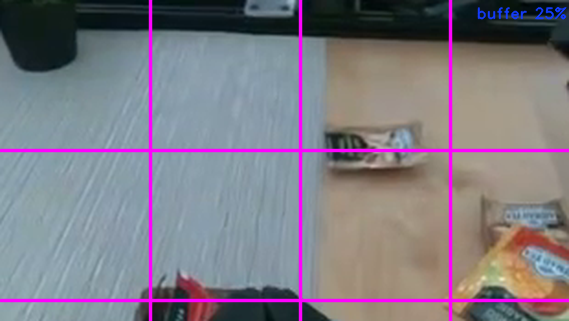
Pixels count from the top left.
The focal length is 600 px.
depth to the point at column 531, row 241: 38.0 cm
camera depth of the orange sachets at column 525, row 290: 35.8 cm
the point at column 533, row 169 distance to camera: 46.1 cm
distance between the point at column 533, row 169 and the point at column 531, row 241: 9.6 cm
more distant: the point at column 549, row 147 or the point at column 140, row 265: The point at column 549, row 147
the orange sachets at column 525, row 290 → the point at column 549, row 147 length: 16.1 cm
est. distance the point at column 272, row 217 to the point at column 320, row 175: 5.8 cm
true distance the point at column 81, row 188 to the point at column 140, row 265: 9.3 cm
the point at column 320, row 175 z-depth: 44.7 cm
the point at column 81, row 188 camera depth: 42.4 cm
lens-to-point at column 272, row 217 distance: 40.9 cm
